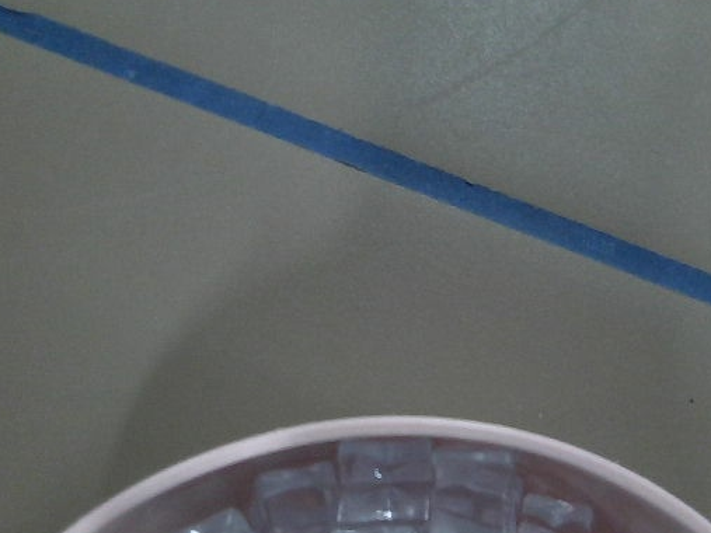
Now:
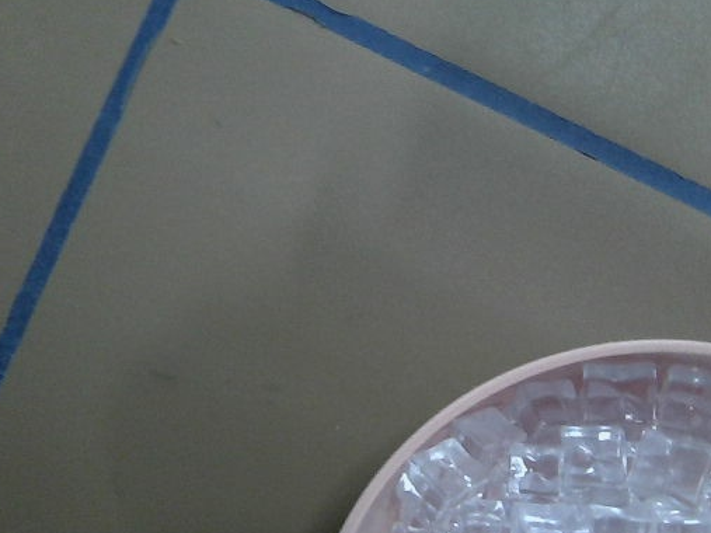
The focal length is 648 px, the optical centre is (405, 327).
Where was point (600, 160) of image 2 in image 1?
[369, 170]
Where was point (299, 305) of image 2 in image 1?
out of view
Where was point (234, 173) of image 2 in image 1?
out of view
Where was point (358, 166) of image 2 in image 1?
[56, 203]
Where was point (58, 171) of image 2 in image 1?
out of view
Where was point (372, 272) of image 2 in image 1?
[89, 339]
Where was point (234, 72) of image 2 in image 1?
out of view
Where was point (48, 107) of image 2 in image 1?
out of view
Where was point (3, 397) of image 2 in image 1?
out of view
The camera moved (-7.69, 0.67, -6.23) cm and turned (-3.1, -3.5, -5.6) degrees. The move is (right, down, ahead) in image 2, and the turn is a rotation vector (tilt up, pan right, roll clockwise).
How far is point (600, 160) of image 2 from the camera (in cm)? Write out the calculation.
Same point in image 1: (369, 170)
Lens distortion: small
Without the rotation = (369, 170) rotated by (3.1, 3.5, 5.6) degrees = (426, 132)
Parallax in x = 426 - 600 = -174 px
Pixels from centre = 426 - 405 = 21 px
Depth = (focal length × move right - pixels from centre × move ahead) / parallax = (648 × (-7.69) - 21 × (-6.23)) / (-174) = (-4983.12 - (-130.83)) / (-174) = -4852.29 / (-174) = 27.9 cm
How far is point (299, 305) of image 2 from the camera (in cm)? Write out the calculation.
Same point in image 1: out of view, so can't triangulate
Estimated depth ≈ 28.6 cm
